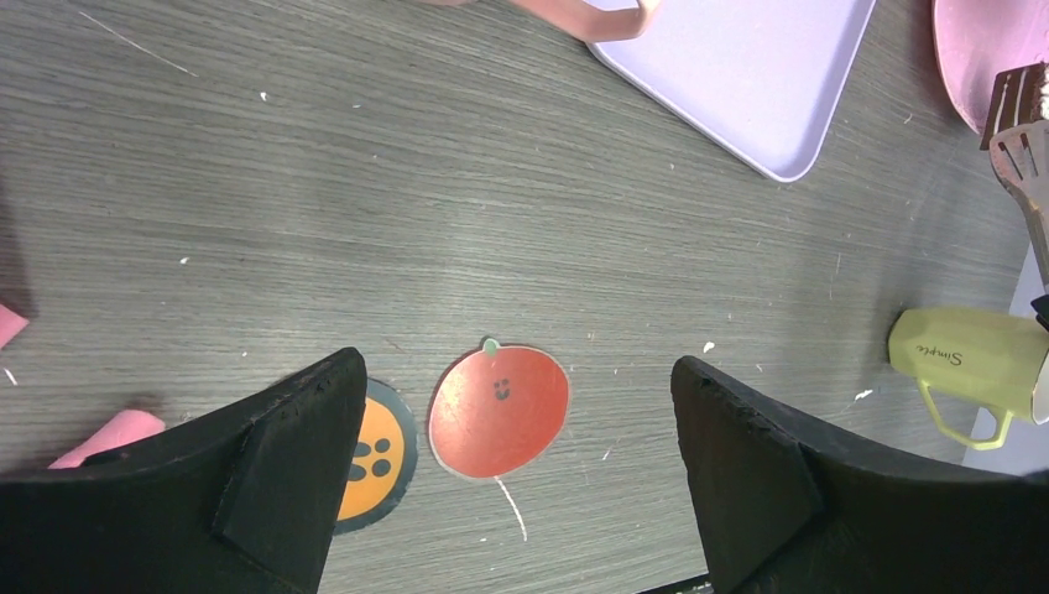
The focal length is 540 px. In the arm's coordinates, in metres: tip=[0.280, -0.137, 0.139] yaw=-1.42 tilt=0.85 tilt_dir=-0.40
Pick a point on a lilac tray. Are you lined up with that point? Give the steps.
Lilac tray: pixel (741, 62)
Going straight down, the gripper lands at: (384, 298)
Gap right in the picture ≈ 0.225 m
Gap up in the picture ≈ 0.133 m
Picture right, in the arm's axes = (cos(yaw), sin(yaw)) = (cos(-1.42), sin(-1.42)) = (0.150, -0.989)
Picture up, in the arm's axes = (-sin(yaw), cos(yaw)) = (0.989, 0.150)
Move = gap right * picture right + gap up * picture up = 0.225 * (0.150, -0.989) + 0.133 * (0.989, 0.150) = (0.165, -0.203) m
Goal = tip + move = (0.280, -0.137) + (0.165, -0.203) = (0.445, -0.340) m
Distance to move = sqrt(0.165^2 + (-0.203)^2) = 0.262 m
Lined up (within 0.02 m)? 0.262 >= 0.02, so no
